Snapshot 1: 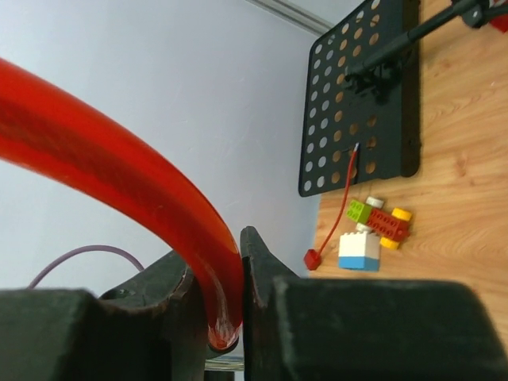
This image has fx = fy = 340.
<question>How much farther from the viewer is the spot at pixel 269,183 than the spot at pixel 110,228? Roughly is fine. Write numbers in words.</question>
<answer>Fifteen centimetres.</answer>
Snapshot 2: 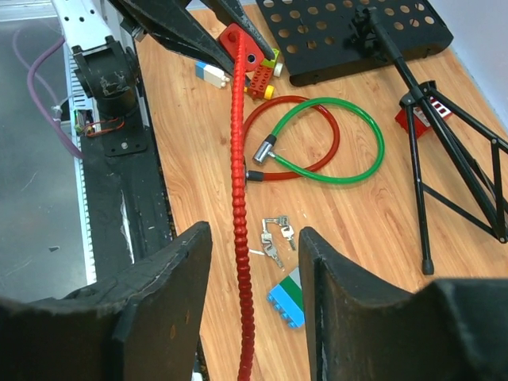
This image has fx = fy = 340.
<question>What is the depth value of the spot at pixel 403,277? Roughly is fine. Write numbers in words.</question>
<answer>Fifty-five centimetres.</answer>
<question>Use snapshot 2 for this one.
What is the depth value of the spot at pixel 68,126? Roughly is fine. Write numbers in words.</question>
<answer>Sixty-one centimetres.</answer>
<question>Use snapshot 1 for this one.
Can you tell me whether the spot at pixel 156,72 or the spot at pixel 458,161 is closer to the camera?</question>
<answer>The spot at pixel 458,161.</answer>
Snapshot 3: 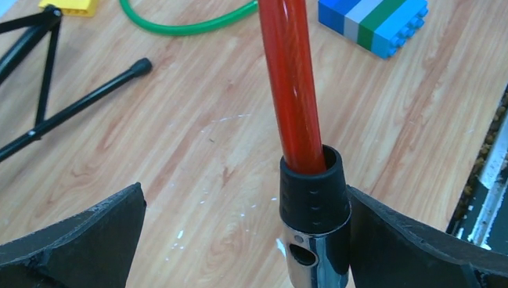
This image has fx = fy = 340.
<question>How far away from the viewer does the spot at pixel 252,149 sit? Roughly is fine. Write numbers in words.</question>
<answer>Thirty-six centimetres.</answer>
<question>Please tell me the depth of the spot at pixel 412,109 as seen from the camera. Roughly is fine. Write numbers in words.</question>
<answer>Thirty-five centimetres.</answer>
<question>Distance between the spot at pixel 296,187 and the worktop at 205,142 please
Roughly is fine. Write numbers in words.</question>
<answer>Twenty-eight centimetres.</answer>
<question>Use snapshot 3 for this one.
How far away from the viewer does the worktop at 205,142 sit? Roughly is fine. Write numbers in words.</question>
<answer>Thirty-seven centimetres.</answer>
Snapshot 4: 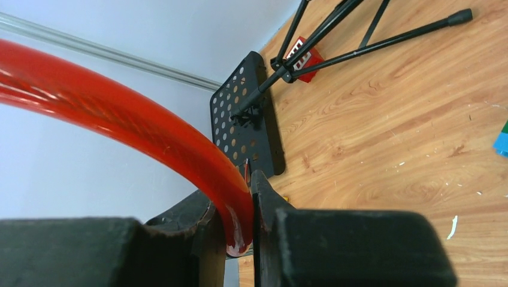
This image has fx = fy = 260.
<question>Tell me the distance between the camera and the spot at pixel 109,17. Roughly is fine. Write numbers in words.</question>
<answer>Seventy-one centimetres.</answer>
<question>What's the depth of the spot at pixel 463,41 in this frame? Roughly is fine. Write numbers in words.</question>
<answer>Thirty-six centimetres.</answer>
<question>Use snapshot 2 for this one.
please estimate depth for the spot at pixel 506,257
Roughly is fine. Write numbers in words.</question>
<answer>Fifty-eight centimetres.</answer>
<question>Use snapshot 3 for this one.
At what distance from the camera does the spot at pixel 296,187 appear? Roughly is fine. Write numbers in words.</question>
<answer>Eleven centimetres.</answer>
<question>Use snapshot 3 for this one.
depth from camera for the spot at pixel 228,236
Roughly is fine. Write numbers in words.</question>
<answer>Thirty-three centimetres.</answer>
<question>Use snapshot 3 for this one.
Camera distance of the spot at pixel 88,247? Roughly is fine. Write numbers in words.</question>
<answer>Nine centimetres.</answer>
